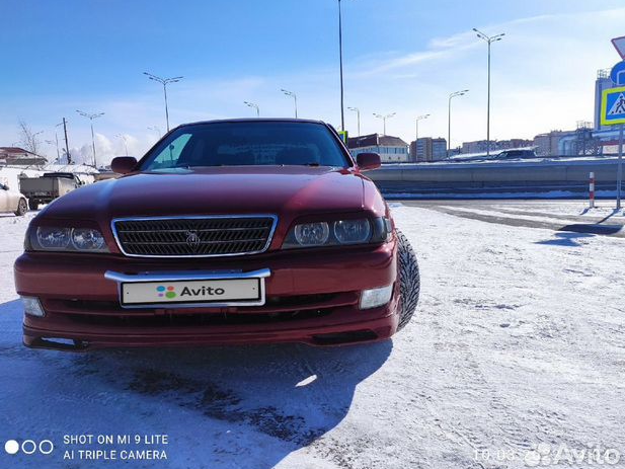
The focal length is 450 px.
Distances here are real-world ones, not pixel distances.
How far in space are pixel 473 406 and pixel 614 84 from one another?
426 inches

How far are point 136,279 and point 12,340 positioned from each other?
61.6 inches

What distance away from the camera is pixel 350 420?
1896mm

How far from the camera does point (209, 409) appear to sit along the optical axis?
1979mm

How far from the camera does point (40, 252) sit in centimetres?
216

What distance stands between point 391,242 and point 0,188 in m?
15.0

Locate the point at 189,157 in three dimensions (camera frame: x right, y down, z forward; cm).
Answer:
(-92, -58, 340)

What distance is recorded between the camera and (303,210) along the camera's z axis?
208 centimetres

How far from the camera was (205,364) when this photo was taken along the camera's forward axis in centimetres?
247

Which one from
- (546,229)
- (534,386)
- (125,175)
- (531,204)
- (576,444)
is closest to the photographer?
(576,444)

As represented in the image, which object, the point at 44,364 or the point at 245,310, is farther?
the point at 44,364

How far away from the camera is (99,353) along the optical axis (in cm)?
268

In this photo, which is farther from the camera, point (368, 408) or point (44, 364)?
point (44, 364)

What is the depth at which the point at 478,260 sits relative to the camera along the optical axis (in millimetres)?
4978

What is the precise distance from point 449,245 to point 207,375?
175 inches

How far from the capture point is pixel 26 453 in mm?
1691

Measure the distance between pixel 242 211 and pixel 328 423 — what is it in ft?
3.22

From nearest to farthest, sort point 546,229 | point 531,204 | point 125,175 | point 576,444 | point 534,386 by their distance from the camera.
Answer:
1. point 576,444
2. point 534,386
3. point 125,175
4. point 546,229
5. point 531,204

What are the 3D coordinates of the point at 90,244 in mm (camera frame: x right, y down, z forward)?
(-1030, 47, 2091)

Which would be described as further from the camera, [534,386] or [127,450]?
[534,386]

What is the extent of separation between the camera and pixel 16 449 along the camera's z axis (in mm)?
1711

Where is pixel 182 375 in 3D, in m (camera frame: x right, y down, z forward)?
(-0.67, 0.73, 2.33)

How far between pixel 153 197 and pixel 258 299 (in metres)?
0.74
